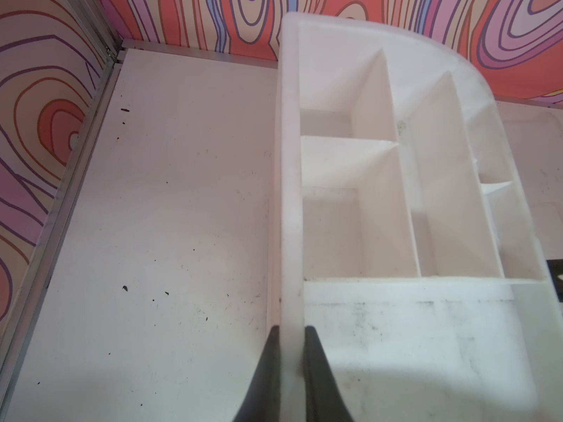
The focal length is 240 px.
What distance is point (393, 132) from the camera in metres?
0.152

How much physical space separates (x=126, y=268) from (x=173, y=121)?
0.748ft

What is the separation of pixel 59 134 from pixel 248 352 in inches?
17.18

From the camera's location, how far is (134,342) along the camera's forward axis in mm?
307

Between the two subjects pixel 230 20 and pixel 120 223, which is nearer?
pixel 120 223

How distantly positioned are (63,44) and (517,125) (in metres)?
0.846

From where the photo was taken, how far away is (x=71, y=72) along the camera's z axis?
0.404 meters

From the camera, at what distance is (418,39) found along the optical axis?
0.516 ft

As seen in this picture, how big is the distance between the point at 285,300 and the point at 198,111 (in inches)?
15.83

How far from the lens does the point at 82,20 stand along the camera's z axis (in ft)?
1.337

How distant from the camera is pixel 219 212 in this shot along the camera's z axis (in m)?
0.363

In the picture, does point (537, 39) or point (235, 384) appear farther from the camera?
point (537, 39)

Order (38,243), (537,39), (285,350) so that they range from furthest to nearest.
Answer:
(537,39) → (38,243) → (285,350)

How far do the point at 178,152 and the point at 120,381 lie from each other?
0.976ft

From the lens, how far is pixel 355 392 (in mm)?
135

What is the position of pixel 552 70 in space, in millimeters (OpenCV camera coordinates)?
(551, -268, 450)

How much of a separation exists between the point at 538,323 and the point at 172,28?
1.992 feet

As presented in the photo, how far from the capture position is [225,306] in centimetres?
32.6

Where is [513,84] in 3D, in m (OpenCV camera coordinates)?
(0.503, -0.257, 0.485)

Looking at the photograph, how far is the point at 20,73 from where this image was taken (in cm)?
33.0

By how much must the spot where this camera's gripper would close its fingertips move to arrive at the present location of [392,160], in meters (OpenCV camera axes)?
(0.070, -0.081, 0.059)

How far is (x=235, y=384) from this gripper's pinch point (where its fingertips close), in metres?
0.263

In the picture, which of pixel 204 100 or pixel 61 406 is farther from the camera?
pixel 204 100

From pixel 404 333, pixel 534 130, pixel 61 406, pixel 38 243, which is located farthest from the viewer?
pixel 534 130

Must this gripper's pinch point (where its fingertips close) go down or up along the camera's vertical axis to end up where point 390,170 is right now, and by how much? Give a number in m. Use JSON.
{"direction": "up", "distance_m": 0.075}

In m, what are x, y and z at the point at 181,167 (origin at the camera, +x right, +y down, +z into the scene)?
(-0.157, -0.065, 0.379)

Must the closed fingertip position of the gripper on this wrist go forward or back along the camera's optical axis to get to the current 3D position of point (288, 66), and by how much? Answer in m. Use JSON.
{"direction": "forward", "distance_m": 0.033}
